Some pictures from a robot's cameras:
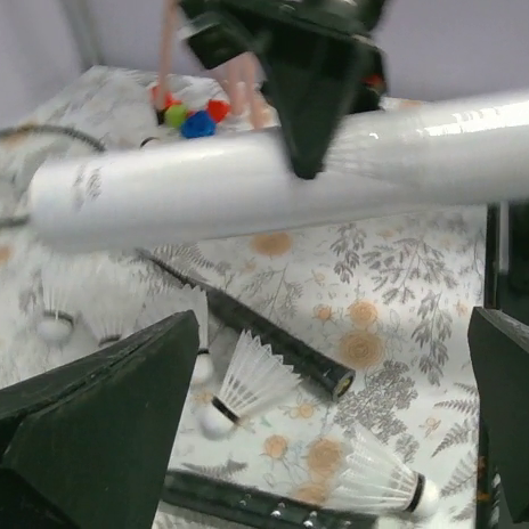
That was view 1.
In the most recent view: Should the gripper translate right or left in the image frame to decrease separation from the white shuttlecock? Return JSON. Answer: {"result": "right"}
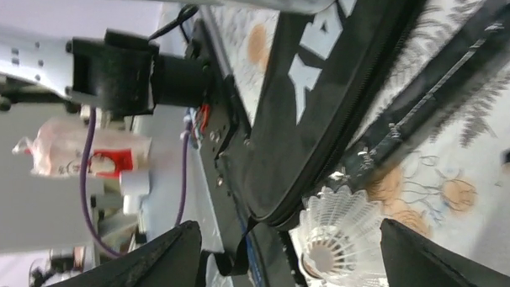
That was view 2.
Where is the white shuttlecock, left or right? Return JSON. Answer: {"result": "right"}
